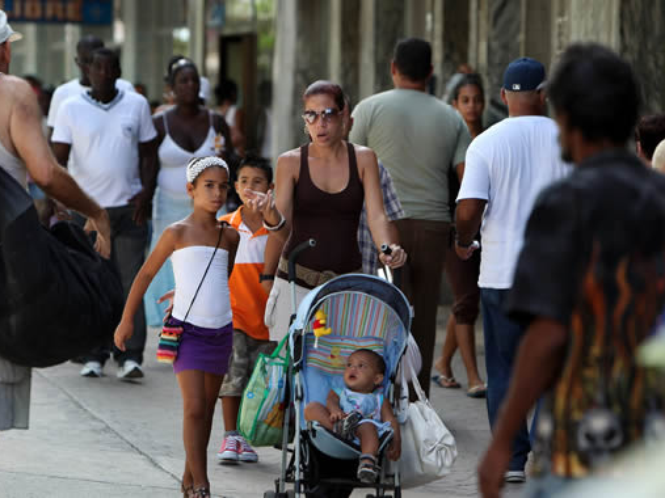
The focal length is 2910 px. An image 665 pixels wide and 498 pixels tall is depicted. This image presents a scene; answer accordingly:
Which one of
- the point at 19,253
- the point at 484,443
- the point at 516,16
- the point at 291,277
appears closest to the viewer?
the point at 19,253

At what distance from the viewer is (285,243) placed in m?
13.2

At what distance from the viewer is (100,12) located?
41312 millimetres

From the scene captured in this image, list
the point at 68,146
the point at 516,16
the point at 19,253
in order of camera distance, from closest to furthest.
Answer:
1. the point at 19,253
2. the point at 68,146
3. the point at 516,16

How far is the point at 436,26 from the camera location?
2753 cm

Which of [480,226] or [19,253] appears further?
[480,226]

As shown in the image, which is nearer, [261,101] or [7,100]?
[7,100]

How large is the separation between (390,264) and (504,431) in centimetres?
614

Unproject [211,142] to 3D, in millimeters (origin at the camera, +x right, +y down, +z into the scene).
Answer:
(-857, -759, 20656)

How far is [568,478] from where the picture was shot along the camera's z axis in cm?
629

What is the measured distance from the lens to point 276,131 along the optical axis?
3206cm

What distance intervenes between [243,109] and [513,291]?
31.1 metres

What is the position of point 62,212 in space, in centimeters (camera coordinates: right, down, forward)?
(-135, -18, 1451)

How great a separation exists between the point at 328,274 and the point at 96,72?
6.63 metres

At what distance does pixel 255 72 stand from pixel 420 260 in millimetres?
21352

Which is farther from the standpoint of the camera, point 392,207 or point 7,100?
point 392,207

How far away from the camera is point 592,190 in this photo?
6.29 metres

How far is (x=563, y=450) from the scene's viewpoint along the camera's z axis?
6305 mm

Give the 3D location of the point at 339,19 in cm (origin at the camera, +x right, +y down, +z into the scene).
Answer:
(7, -242, 3061)

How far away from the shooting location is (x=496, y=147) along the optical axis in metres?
13.0

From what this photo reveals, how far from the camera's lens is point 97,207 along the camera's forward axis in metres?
11.2

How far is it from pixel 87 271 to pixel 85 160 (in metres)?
8.92

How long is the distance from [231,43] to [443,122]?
75.3 ft
